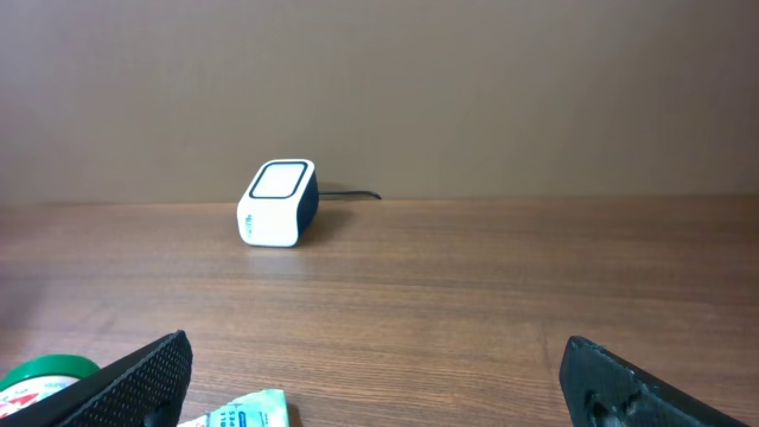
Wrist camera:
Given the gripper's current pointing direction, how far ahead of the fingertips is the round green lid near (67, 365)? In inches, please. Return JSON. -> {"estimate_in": 5.1}
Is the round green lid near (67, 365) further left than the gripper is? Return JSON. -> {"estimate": true}
